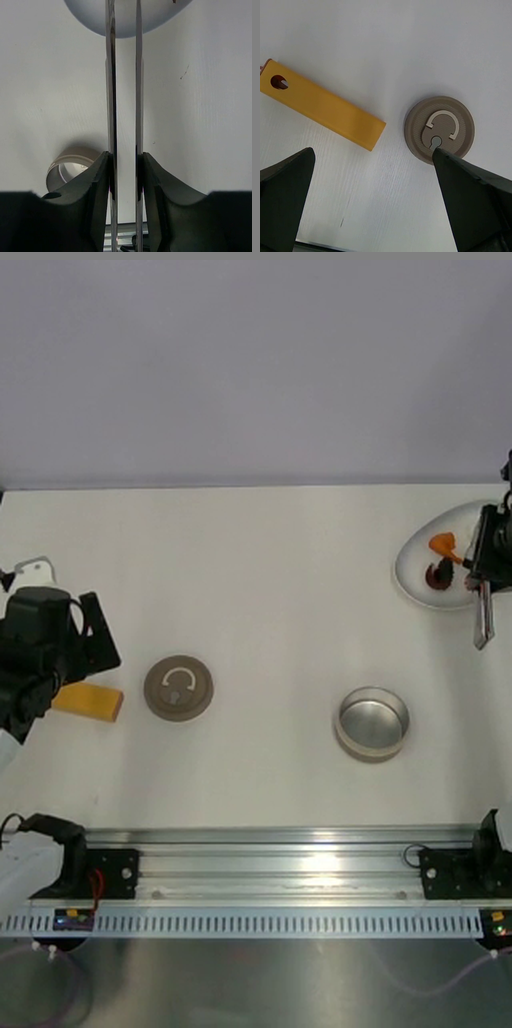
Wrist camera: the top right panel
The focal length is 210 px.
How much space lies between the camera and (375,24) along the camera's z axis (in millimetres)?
337

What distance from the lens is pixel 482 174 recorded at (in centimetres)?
9.7

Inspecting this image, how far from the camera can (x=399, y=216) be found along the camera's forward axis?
1.127ft

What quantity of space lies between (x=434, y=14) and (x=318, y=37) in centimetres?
19.9

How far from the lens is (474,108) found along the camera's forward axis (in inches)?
14.26

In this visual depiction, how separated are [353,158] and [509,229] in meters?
0.281

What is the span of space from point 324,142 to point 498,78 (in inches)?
12.63

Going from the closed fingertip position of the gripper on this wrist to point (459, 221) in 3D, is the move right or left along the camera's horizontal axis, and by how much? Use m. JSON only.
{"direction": "right", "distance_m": 0.047}

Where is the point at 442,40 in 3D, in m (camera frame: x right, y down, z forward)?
(0.096, -0.147, 0.353)

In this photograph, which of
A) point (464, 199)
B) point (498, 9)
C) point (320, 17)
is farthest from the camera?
point (498, 9)

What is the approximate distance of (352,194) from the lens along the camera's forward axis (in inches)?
13.07

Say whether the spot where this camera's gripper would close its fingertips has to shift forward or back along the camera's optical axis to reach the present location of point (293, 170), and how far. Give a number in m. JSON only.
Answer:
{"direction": "back", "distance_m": 0.040}

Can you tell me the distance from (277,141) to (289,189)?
24.3 cm

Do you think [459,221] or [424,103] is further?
[424,103]

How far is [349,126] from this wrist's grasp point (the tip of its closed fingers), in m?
0.166

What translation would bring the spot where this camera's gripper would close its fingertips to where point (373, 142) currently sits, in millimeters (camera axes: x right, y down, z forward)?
(-12, 5, 164)

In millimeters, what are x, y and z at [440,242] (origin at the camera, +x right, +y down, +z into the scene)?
(94, 202, 353)

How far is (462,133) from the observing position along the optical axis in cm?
34.6

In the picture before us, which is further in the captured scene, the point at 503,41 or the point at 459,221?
the point at 503,41

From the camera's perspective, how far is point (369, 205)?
336mm

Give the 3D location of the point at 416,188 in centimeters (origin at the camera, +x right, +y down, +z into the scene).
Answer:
(5.2, 10.6, 34.8)

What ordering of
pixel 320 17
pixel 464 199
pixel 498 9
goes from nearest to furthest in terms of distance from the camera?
pixel 464 199 < pixel 320 17 < pixel 498 9

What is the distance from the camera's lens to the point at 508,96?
1.219 ft

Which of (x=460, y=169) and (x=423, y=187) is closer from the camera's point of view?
(x=460, y=169)

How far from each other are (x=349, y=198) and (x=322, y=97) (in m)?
0.168

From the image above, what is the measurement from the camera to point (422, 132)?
1.094 feet

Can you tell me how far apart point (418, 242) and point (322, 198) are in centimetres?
18.0
